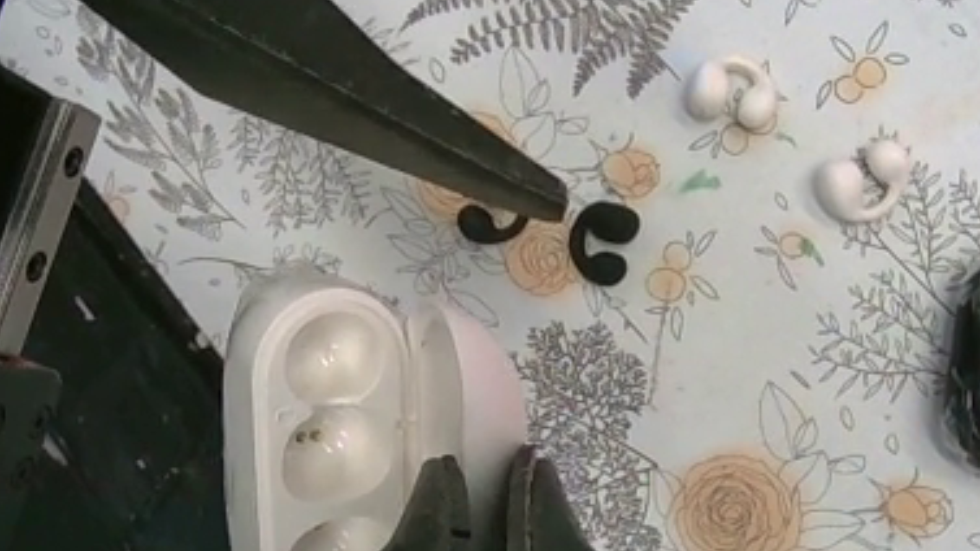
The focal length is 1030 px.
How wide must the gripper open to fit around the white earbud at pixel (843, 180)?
Approx. 1.1 inches.
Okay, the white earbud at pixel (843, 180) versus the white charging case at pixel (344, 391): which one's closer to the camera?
The white charging case.
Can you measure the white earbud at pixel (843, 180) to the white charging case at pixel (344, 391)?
Approx. 8.2 inches.
